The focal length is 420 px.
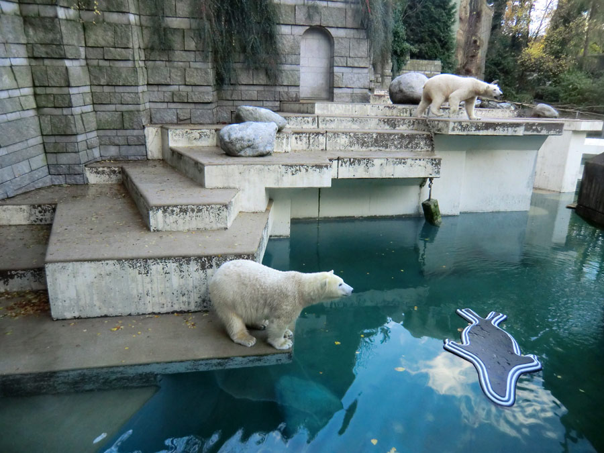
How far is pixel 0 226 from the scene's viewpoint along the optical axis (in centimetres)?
529

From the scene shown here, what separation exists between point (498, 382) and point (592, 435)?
70 cm

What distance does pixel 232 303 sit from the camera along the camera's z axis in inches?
134

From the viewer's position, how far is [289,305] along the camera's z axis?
131 inches

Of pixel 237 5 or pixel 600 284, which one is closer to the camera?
pixel 600 284

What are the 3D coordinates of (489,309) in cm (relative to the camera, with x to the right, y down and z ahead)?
(214, 95, 481)

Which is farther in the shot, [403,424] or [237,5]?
[237,5]

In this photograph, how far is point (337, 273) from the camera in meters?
5.65

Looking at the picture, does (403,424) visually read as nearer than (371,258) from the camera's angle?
Yes

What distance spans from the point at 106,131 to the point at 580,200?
22.2 ft

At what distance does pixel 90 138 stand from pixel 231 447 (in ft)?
18.6

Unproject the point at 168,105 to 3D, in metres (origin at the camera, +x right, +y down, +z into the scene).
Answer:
(-2.44, -2.23, 7.74)

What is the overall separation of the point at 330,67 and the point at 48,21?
5629 mm

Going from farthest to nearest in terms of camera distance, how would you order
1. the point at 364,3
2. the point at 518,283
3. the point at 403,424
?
the point at 364,3 > the point at 518,283 > the point at 403,424

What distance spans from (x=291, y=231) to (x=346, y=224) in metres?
1.08

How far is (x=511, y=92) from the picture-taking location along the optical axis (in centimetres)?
2098

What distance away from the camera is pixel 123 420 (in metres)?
3.01

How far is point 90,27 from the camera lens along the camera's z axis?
655 cm

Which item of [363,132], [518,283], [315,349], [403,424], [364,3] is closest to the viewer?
[403,424]

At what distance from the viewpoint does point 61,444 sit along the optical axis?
2799mm

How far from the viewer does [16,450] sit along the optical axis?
2.75m

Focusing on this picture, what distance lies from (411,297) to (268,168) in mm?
2471

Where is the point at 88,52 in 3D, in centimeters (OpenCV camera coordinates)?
(-336, -275, 664)
